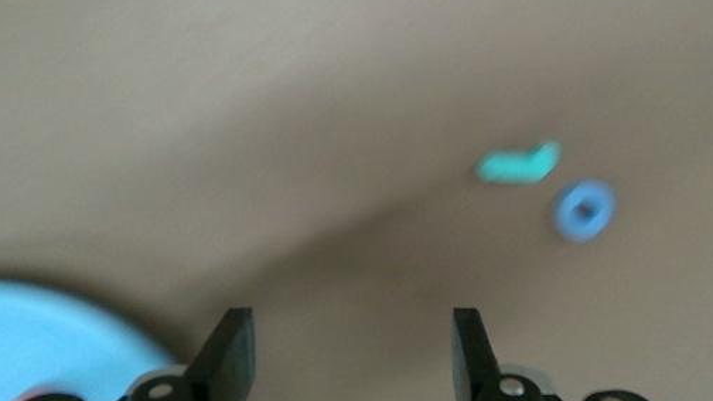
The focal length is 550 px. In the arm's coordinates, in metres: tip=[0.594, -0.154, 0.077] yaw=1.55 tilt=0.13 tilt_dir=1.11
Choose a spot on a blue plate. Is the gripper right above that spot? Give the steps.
Blue plate: at (6, 340)
Where the gripper would land: (341, 238)
Error right in the picture ≈ -0.142 m
Error up in the picture ≈ -0.033 m
Picture right, in the arm's axes = (cos(yaw), sin(yaw)) = (cos(1.55), sin(1.55)) = (0.021, 1.000)
Picture up, in the arm's axes = (-sin(yaw), cos(yaw)) = (-1.000, 0.021)
Move = error right × picture right + error up × picture up = -0.142 × (0.021, 1.000) + (-0.033) × (-1.000, 0.021) = (0.030, -0.143) m
Goal = tip + move = (0.594, -0.154) + (0.030, -0.143) = (0.624, -0.297) m
Length of the move = √(0.030² + (-0.143)²) = 0.146 m
Lined up (within 0.02 m)? 0.146 ≥ 0.02, so no
